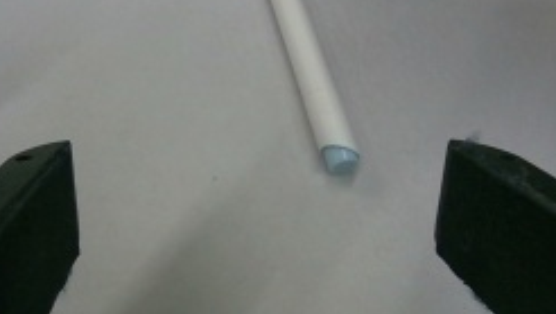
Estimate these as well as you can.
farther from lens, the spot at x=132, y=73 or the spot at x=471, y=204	The spot at x=132, y=73
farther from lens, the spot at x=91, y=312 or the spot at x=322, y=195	The spot at x=322, y=195
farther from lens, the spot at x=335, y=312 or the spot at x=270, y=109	The spot at x=270, y=109
